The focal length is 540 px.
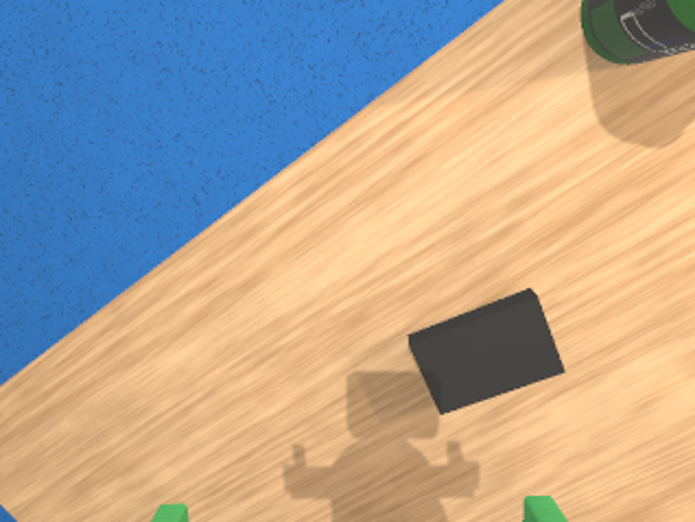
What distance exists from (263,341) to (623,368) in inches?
11.33

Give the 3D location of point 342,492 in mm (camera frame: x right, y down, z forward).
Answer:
(-5, 210, 469)

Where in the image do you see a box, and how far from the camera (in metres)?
(486, 352), 0.400 metres

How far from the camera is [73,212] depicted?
1.25m

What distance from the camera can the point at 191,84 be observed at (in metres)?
1.16

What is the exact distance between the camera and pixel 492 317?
1.291ft

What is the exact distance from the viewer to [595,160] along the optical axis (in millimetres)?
385

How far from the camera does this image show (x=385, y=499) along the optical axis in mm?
466

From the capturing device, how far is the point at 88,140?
1.21 m

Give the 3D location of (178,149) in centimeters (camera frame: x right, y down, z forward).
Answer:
(-36.7, -23.7, 119.3)

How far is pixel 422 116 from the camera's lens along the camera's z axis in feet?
1.27

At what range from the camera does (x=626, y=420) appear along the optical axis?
16.88 inches
